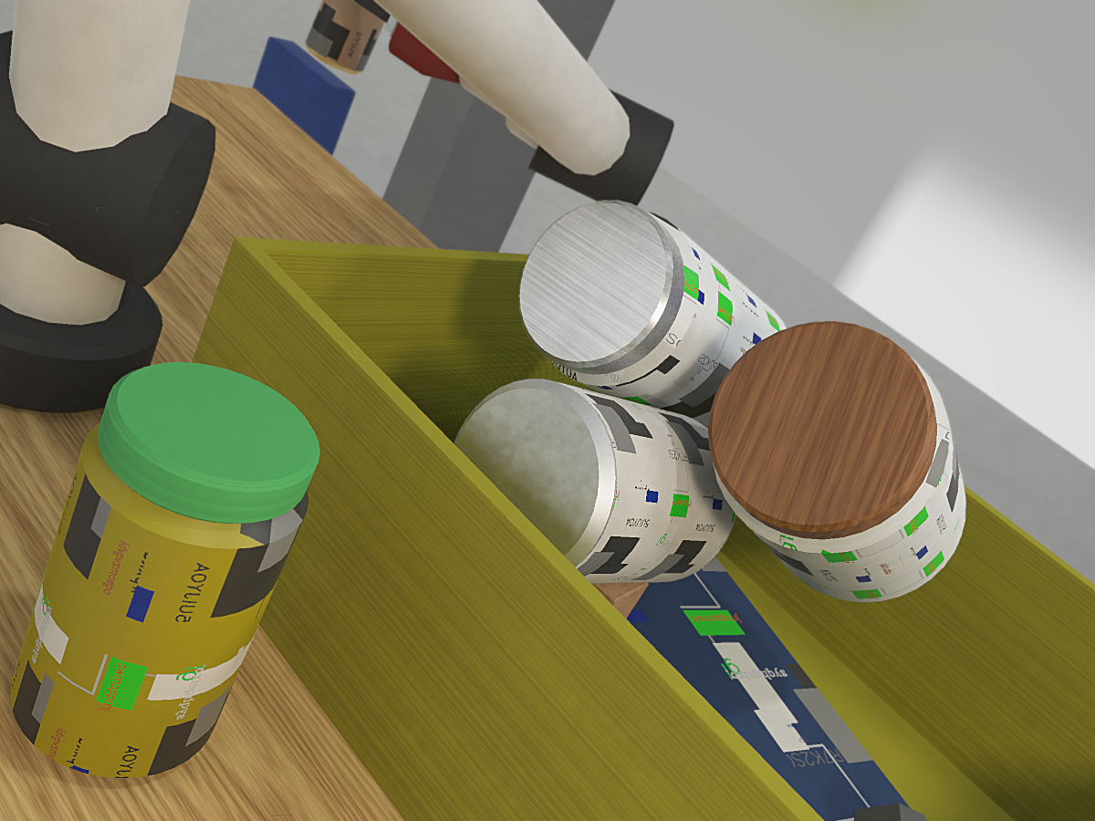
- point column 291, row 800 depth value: 364 mm
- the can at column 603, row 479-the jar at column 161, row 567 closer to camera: The jar
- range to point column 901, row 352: 388 mm
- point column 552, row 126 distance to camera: 694 mm
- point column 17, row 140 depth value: 426 mm
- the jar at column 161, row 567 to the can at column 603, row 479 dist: 146 mm
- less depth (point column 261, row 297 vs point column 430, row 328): Point column 261, row 297
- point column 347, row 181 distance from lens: 878 mm
